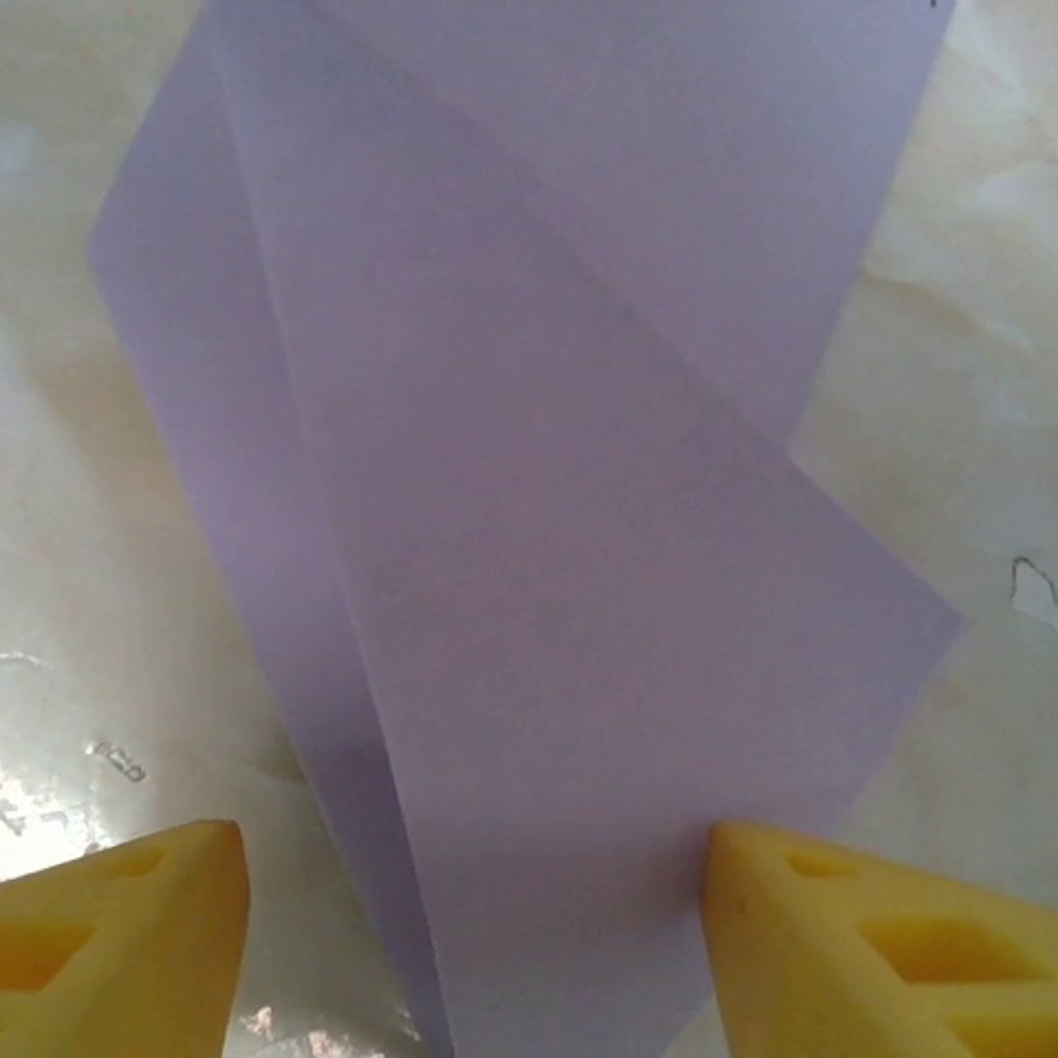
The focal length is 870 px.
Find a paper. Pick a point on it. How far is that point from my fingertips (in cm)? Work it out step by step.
Where the fingertips would meet: at (477, 865), depth ≈ 9.3 cm
Paper: at (523, 560), depth ≈ 11.8 cm
Ahead = object depth - fingertip depth = 11.8 - 9.3 = 2.5 cm
Right of the fingertips ≈ 0.6 cm
Down from the fingertips ≈ -3.2 cm
Distance = sqrt(ahead^2 + right^2 + down^2) = sqrt(2.5^2 + 0.6^2 + (-3.2)^2) = 4.1 cm
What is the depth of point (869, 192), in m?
0.127
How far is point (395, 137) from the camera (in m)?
0.119
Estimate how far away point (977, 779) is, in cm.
12.6
